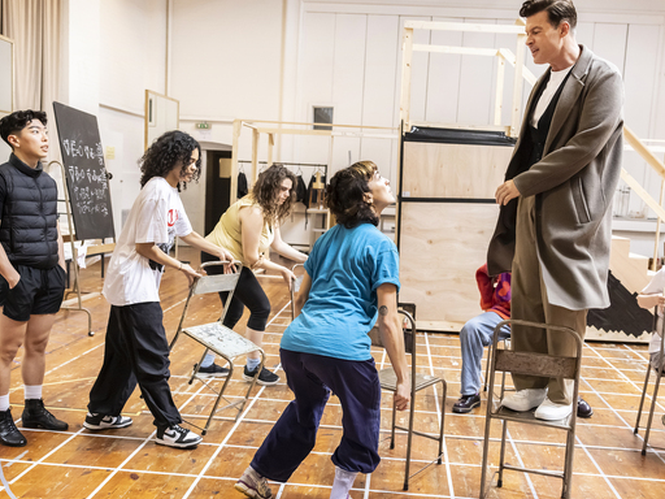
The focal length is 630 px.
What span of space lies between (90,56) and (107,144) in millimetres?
1126

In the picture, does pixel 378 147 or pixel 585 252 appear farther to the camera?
pixel 378 147

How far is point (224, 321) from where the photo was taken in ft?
12.8

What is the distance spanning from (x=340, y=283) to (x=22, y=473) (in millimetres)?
1598

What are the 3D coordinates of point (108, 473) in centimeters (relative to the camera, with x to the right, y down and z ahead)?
(-94, 95, 269)

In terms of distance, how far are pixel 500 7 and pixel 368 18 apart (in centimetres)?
216

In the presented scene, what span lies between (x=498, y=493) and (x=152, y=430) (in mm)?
1725

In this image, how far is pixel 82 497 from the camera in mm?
2472

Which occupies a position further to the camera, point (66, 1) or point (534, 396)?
point (66, 1)

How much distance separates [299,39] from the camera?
1061 centimetres

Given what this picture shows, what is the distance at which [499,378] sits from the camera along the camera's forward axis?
4295mm

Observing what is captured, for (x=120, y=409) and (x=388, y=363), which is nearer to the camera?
(x=120, y=409)

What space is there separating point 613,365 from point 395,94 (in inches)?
269

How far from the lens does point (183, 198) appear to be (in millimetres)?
11531

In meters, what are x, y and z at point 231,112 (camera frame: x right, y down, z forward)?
(-1.67, -2.29, 10.73)

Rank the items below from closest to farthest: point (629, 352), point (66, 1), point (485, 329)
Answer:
point (485, 329)
point (629, 352)
point (66, 1)

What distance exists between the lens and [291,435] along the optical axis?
2.31 metres

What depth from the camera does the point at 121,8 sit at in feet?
31.6

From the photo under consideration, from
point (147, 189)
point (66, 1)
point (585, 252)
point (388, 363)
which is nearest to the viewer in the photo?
point (585, 252)

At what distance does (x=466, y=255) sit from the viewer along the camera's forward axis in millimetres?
5504

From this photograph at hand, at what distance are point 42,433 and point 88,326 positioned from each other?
217 cm

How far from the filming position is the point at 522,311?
2.43 meters

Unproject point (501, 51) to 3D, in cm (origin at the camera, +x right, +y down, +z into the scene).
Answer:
(155, -180, 570)
